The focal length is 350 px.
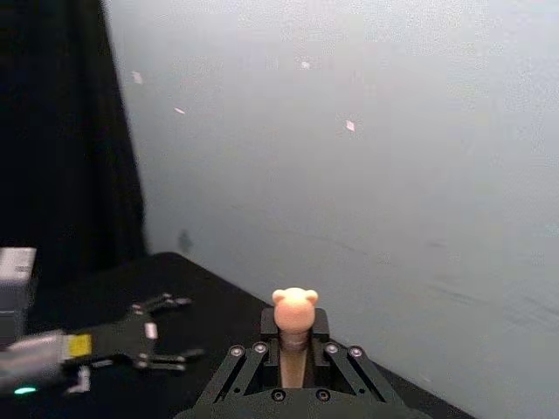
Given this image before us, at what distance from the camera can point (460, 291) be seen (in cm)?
42.3

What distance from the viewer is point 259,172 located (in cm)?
62.3

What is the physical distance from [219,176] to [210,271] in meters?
0.24

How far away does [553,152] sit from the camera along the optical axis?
0.33 meters

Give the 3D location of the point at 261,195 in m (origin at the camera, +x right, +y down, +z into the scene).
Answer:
(-0.029, -0.025, 0.634)

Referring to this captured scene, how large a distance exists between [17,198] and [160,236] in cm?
34.6

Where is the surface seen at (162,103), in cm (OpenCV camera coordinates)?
(-26.7, -24.7, 79.5)

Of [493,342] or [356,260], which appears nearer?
[493,342]

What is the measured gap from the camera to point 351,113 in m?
0.47

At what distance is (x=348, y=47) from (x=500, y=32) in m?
0.17

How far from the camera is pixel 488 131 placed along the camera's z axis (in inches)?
14.21

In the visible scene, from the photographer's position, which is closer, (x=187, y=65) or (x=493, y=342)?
(x=493, y=342)

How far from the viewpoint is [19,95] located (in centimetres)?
78.4

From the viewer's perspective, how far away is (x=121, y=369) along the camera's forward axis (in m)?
0.52

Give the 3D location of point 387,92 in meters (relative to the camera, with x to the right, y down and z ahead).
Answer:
(0.137, -0.145, 0.426)

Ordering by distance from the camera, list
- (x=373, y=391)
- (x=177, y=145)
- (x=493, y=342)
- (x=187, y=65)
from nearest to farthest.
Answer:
(x=373, y=391), (x=493, y=342), (x=187, y=65), (x=177, y=145)

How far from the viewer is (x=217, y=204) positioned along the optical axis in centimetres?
73.7

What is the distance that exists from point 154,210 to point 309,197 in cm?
56.3

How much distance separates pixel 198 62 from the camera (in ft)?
2.18

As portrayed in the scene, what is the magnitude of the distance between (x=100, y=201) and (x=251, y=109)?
0.60 m

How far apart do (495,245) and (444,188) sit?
0.275 ft

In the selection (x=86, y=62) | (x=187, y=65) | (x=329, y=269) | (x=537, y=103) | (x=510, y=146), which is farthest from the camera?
(x=86, y=62)

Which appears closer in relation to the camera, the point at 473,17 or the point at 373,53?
the point at 473,17
